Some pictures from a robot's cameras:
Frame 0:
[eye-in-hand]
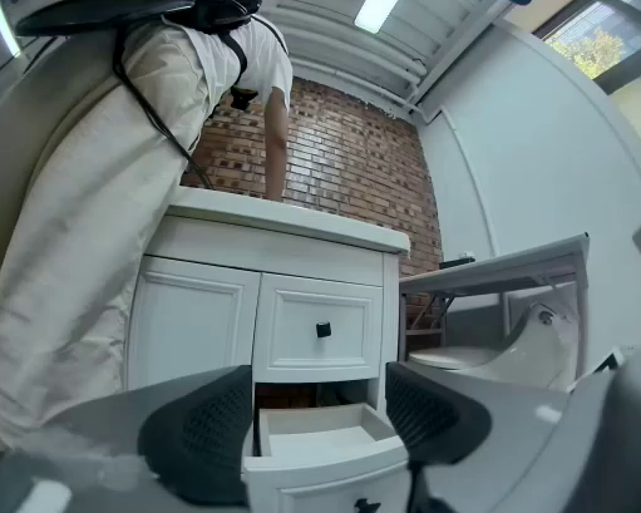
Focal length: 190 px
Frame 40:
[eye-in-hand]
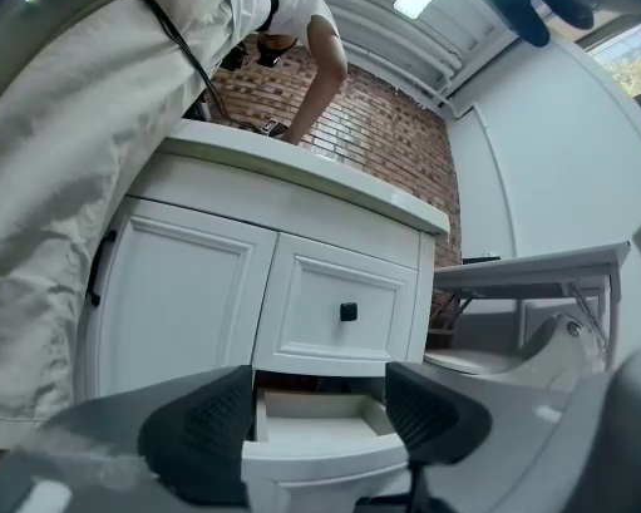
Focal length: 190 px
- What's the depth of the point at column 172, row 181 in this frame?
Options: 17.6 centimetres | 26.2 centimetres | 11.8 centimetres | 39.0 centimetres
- 26.2 centimetres
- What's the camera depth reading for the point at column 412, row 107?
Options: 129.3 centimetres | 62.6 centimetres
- 129.3 centimetres
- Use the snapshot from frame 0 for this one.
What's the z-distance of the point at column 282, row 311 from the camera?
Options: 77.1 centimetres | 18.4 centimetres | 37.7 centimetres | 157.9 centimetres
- 37.7 centimetres
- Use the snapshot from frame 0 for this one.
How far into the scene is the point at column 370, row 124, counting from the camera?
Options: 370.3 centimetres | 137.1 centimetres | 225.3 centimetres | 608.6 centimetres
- 137.1 centimetres
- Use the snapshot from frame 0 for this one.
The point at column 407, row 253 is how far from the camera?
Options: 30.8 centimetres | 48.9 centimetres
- 48.9 centimetres
